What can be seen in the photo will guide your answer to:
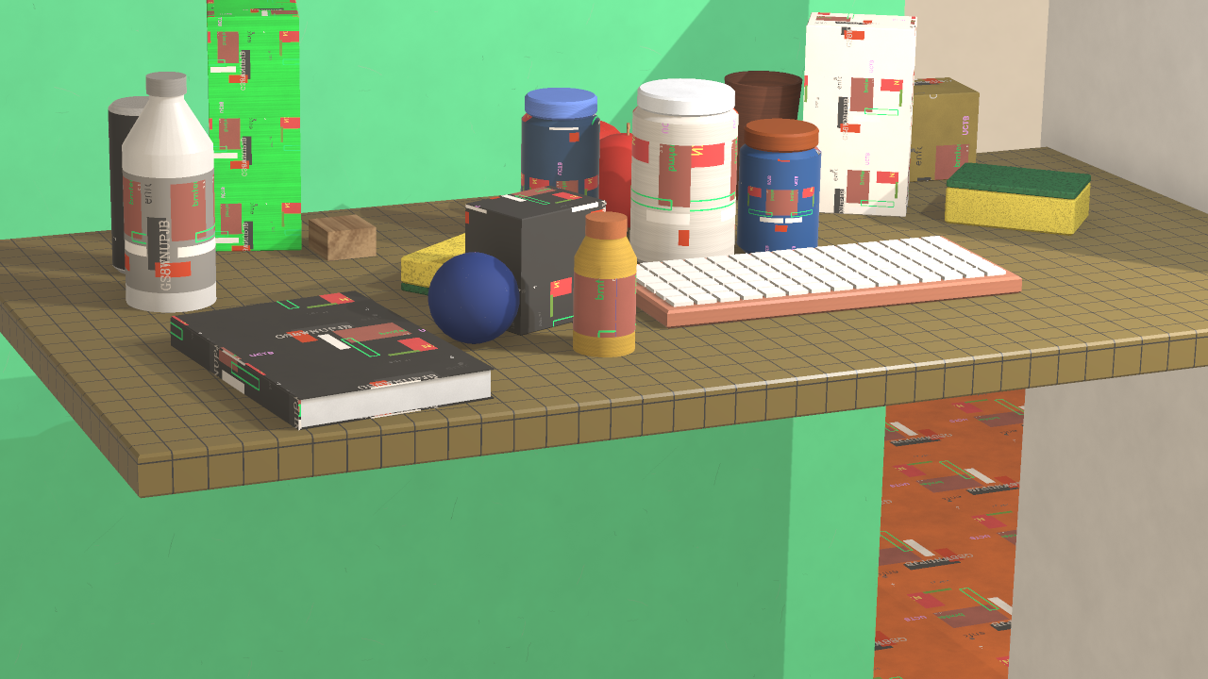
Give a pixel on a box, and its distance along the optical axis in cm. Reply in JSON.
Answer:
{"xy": [255, 124], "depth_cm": 245.6}

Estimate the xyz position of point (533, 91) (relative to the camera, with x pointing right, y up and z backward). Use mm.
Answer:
(-57, 201, -2504)

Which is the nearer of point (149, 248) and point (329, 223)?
point (149, 248)

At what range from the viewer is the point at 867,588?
10.939 feet

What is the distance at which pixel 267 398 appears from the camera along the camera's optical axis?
209.7 centimetres

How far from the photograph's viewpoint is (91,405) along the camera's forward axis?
83.00 inches

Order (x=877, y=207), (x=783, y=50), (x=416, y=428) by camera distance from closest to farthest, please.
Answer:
1. (x=416, y=428)
2. (x=877, y=207)
3. (x=783, y=50)

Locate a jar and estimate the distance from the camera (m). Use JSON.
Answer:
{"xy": [683, 170], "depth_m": 2.421}

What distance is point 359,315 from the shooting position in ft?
7.353

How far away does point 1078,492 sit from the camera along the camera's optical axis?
290.0cm

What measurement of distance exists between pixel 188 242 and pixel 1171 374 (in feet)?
3.037

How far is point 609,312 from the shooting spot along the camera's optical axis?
2.218m

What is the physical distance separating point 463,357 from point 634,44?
3.129 feet

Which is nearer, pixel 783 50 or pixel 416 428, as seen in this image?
pixel 416 428

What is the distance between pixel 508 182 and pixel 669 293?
2.375ft

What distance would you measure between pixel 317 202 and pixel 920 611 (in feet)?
4.434

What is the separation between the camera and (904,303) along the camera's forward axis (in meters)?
2.370

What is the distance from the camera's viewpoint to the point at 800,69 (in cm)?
312.5

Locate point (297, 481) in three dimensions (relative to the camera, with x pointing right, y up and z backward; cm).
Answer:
(-30.0, -13.9, -302.6)
